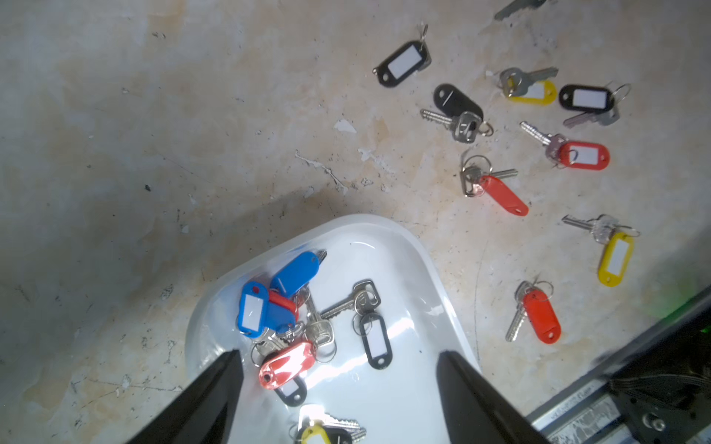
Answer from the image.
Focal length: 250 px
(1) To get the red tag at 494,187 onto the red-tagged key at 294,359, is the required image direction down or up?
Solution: down
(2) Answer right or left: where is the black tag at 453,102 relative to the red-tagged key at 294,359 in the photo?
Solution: right
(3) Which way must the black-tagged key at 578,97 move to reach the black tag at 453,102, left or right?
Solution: left
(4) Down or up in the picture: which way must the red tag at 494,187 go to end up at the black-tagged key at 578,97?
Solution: up
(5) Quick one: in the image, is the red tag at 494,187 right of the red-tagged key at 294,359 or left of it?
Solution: right
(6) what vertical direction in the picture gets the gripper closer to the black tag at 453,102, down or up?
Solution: up
